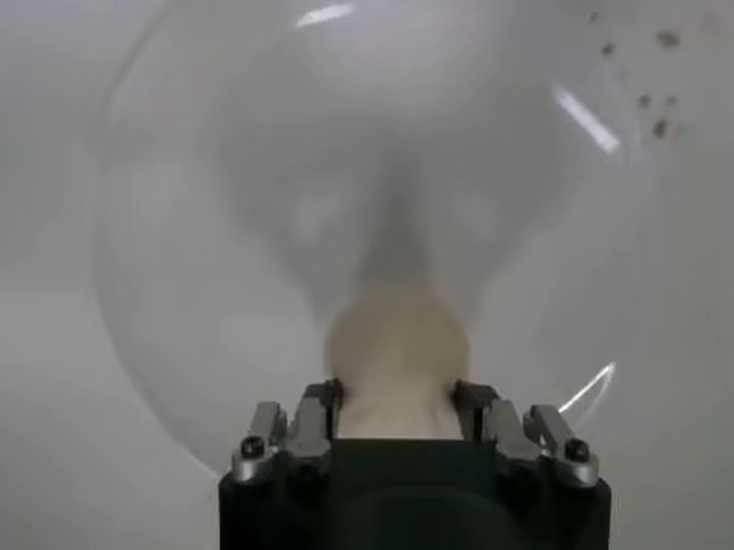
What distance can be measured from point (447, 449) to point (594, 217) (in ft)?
0.671

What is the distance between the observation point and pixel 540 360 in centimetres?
30.9

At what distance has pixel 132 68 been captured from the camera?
0.249 meters

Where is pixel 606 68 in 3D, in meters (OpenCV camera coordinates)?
(0.150, -0.129, 0.302)

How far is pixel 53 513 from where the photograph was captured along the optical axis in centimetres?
28.1

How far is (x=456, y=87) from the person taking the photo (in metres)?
0.287

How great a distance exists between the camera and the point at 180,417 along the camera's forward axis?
283 millimetres

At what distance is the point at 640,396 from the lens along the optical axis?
319mm

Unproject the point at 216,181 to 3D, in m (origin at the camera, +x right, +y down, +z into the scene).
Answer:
(-0.084, -0.052, 0.274)

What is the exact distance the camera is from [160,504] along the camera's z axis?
287 millimetres

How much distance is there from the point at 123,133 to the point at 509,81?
21.7cm

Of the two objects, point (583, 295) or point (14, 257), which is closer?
point (14, 257)

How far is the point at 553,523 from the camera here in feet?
0.439

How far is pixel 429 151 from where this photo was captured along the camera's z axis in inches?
11.43

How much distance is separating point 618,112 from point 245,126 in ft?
0.747

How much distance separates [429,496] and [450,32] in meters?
0.249

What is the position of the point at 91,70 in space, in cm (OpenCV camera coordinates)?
(-15.2, -11.3, 27.1)

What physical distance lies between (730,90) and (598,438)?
0.243 metres

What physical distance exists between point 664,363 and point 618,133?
15.4cm

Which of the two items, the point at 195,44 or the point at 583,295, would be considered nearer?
the point at 195,44

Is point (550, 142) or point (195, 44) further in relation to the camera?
point (550, 142)
